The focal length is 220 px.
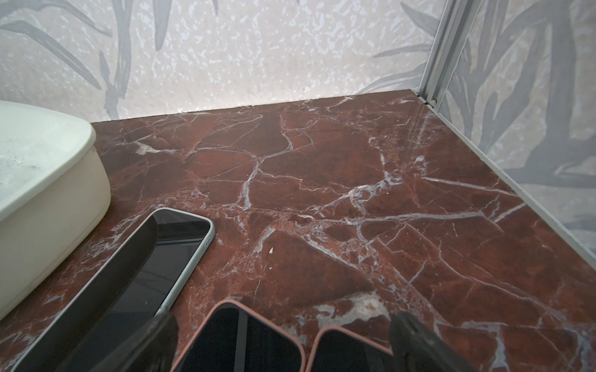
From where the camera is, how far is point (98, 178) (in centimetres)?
21.4

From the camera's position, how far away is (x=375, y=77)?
1.424 feet

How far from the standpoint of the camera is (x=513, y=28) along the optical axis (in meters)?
0.310

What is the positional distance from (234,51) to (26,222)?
13.51 inches

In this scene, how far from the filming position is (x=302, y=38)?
1.253 feet

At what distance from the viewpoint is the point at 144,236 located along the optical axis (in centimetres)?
20.5

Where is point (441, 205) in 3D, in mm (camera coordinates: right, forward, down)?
(142, 234, 18)

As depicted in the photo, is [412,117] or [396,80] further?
[396,80]

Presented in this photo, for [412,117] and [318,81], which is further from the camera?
[318,81]

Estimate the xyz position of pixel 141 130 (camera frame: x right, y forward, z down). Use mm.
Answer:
(-262, 358, -87)

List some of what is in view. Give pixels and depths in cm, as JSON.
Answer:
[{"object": "light-cased phone", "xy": [178, 253], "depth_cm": 19.5}]

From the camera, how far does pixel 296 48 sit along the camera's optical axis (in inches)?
15.38

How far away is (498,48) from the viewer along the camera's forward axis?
0.331 metres

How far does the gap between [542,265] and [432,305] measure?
98 mm

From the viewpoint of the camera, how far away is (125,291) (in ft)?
0.566

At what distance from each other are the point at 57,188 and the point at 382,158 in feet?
1.058

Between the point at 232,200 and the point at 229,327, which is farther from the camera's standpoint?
the point at 232,200

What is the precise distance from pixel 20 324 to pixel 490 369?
0.338 metres
